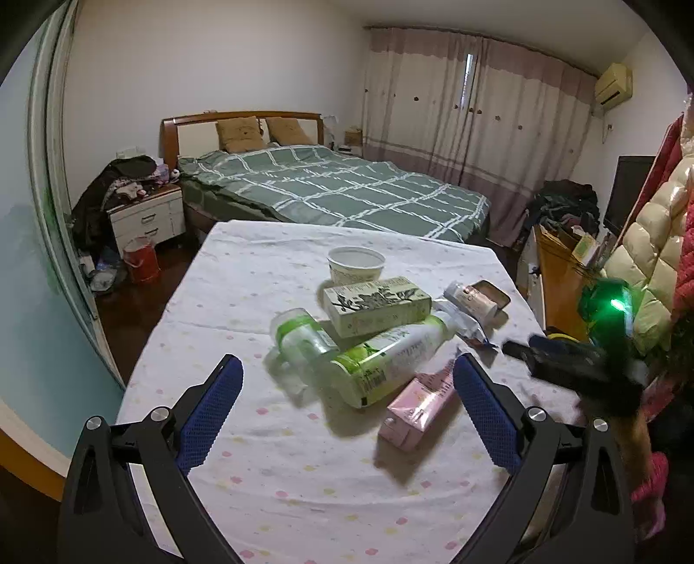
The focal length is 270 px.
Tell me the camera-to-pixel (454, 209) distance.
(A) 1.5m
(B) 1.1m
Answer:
(A)
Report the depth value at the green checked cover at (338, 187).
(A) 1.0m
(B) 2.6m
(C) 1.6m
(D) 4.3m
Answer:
(C)
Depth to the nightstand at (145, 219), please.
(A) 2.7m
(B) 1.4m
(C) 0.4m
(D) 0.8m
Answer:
(B)
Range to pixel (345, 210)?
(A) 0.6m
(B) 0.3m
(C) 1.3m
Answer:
(C)
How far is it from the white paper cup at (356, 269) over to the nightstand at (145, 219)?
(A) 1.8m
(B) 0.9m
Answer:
(A)
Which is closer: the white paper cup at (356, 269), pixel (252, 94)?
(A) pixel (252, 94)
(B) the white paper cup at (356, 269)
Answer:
(B)
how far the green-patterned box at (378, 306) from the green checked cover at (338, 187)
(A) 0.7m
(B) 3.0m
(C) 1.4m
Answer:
(C)
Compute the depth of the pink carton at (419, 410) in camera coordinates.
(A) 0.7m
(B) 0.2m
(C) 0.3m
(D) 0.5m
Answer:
(B)
